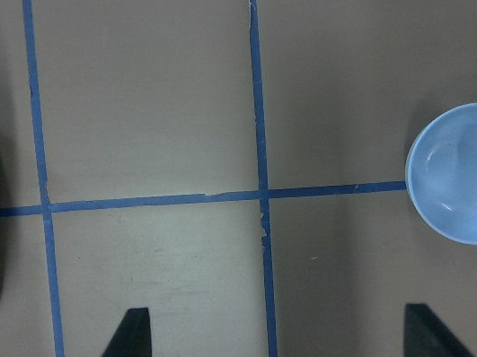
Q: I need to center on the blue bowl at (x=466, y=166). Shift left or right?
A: right
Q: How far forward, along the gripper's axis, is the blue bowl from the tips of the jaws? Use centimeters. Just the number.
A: 29.2
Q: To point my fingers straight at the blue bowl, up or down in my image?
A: up
